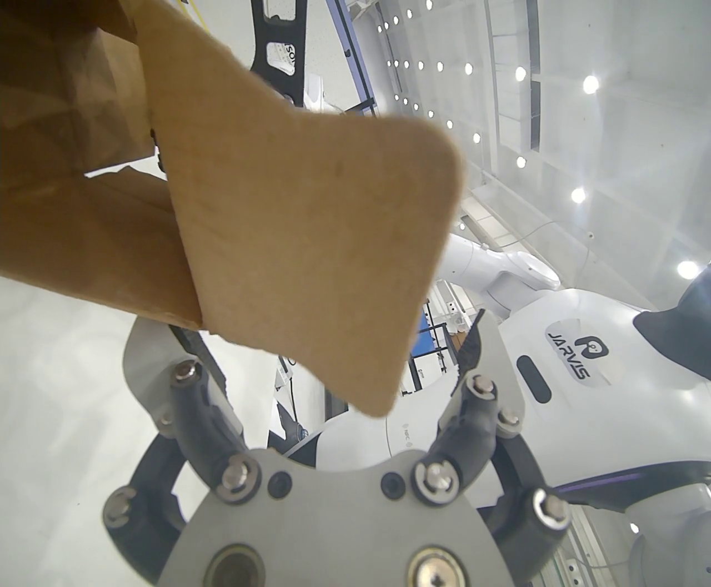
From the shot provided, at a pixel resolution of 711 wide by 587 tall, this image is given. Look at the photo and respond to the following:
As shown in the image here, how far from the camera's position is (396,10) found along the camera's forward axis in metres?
4.958

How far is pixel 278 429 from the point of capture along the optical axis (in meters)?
0.828

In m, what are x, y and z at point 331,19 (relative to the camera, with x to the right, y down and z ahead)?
(-0.071, -2.320, 2.071)

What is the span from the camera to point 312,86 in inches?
9.27

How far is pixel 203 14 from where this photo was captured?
6.730ft

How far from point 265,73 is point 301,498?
0.241m

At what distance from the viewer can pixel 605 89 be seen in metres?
2.687

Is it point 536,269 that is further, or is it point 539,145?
point 539,145

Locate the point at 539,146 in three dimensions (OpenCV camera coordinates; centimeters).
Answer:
(312.1, -236.9, 395.1)

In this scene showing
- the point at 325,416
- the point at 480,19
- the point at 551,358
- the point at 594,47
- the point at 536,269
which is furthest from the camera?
the point at 480,19

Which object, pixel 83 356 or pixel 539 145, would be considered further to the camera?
pixel 539 145

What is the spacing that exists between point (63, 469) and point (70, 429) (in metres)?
0.028

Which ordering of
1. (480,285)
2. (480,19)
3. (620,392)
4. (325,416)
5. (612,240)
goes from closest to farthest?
1. (620,392)
2. (480,285)
3. (325,416)
4. (612,240)
5. (480,19)

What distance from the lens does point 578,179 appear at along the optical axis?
3.523 metres

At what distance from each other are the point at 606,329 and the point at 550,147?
4966 millimetres

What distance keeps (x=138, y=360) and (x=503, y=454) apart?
0.361 ft

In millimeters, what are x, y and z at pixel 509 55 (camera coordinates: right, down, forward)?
(2502, -3577, 3608)

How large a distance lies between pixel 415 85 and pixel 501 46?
2.529 meters

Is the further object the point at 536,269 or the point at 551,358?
the point at 536,269

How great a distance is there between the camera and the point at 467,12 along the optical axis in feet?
12.559

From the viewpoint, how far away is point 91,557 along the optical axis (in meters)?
0.163

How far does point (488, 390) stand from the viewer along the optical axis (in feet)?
0.263

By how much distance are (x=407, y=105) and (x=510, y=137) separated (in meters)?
2.786
